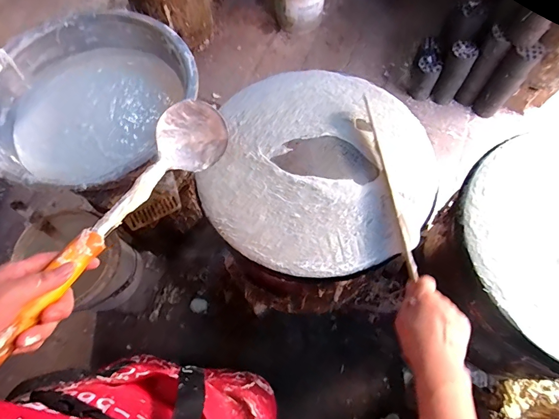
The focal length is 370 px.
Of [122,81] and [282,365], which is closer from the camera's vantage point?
[122,81]

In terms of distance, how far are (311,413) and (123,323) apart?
73.5 cm

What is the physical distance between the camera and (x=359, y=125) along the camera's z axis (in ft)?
2.02

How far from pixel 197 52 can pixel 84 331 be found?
1384 millimetres

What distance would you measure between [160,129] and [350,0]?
1979 mm

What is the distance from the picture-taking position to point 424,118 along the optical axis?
1.66 meters

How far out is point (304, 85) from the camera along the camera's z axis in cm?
66.7

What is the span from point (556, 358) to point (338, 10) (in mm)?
2008

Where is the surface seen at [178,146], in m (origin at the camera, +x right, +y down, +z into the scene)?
(-0.142, -0.089, 0.527)

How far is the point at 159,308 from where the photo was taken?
1.35 m

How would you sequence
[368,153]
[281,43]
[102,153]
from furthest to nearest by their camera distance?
1. [281,43]
2. [102,153]
3. [368,153]

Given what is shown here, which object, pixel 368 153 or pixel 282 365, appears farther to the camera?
pixel 282 365

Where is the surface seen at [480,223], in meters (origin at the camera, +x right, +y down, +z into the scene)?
(0.294, 0.020, 0.547)

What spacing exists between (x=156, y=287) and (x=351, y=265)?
40.12 inches

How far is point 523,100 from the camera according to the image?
163.2 cm

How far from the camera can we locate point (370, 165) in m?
0.58

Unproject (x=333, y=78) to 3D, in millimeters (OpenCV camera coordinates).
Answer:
(98, -237, 676)

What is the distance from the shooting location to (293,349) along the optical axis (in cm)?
137.9

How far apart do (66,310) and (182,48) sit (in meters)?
0.75

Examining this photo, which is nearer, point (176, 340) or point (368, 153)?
point (368, 153)

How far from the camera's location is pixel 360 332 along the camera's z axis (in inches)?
50.82

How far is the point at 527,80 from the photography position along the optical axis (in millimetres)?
1539

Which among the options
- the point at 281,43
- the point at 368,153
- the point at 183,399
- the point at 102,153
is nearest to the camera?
the point at 183,399
